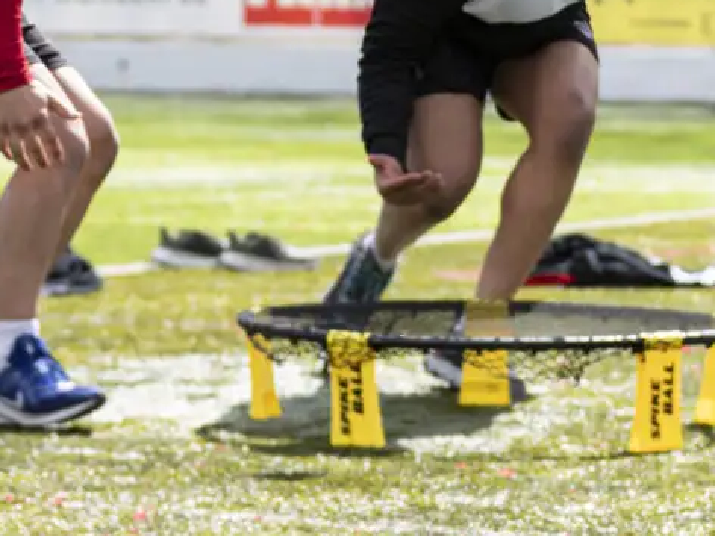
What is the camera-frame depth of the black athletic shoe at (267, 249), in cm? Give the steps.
Edge pixels: (219, 258), (315, 260)
Physical size across the view ≈ 36.6 cm
Apparent size = √((315 - 219)² + (260 - 258)²) = 96 px
Focal length ≈ 3810 px
Depth = focal length × physical size / apparent size = 3810 × 36.6 / 96 = 1452.6 cm
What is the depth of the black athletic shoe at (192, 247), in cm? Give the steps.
Edge pixels: (155, 246), (223, 252)
Physical size across the view ≈ 25.7 cm
Apparent size = √((223 - 155)² + (252 - 246)²) = 68 px
Depth = focal length × physical size / apparent size = 3810 × 25.7 / 68 = 1440.0 cm
